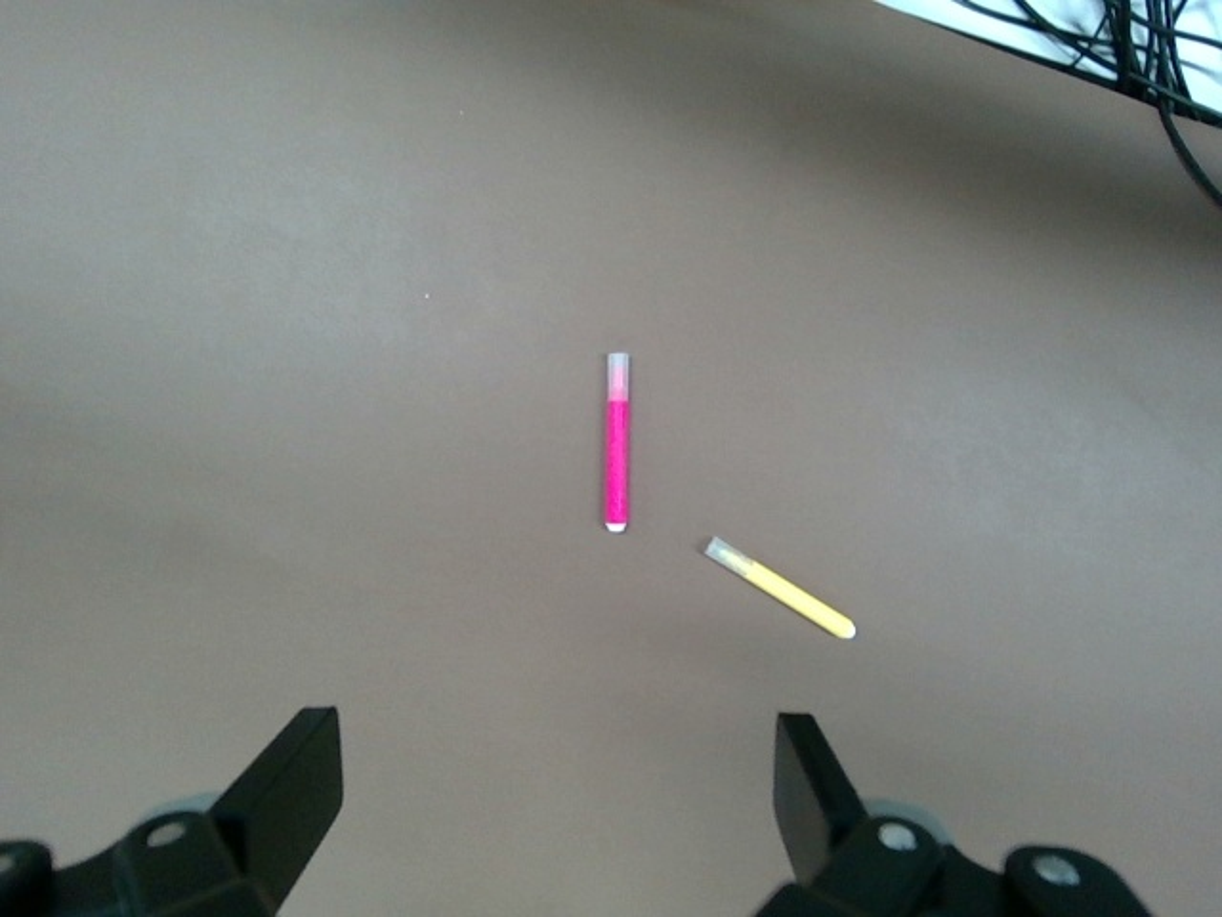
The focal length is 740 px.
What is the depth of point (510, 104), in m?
0.542
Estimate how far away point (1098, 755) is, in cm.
59.3
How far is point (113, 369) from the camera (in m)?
0.541
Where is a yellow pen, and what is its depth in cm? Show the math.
Pixel: (732, 558)
Opposite edges: (708, 544), (854, 635)
Size in the image = √((854 - 708)² + (635 - 544)²) = 172 px
Physical size ≈ 13.5 cm
Distance from the camera = focal length × physical size / size in the image = 740 × 13.5 / 172 = 58.1 cm
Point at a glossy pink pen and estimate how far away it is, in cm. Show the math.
Pixel: (617, 362)
Opposite edges: (616, 354), (616, 532)
Size in the image = 532 - 354 = 178 px
Physical size ≈ 13.2 cm
Distance from the camera = focal length × physical size / size in the image = 740 × 13.2 / 178 = 54.9 cm
